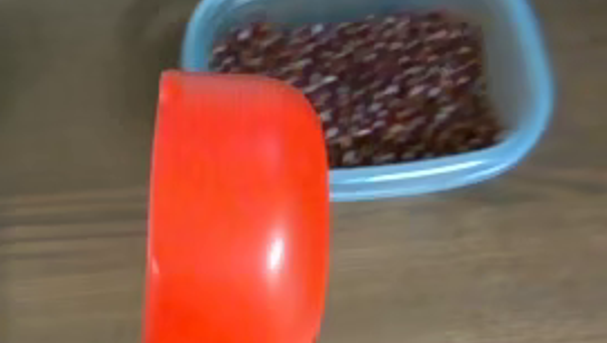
Let me know the depth of the spot at pixel (587, 187).
0.422 m.

The spot at pixel (458, 285) is how far from the camera?
0.394 m.

From the viewpoint of this shot, is the spot at pixel (19, 202) under 0.21 m away? Return a boolean.
False

How far from the camera would you say the spot at pixel (599, 279) is?
0.403 m.

How far does the camera sit from the spot at pixel (498, 124)?
0.373 m.

What is the depth value of the spot at pixel (117, 41)?
0.431 m.

Length of the straight line joining the spot at pixel (458, 285) and the spot at pixel (583, 30)?
0.174 m.

Work out how far the spot at pixel (583, 30) is from the camera's viewpoint.
0.461 m.

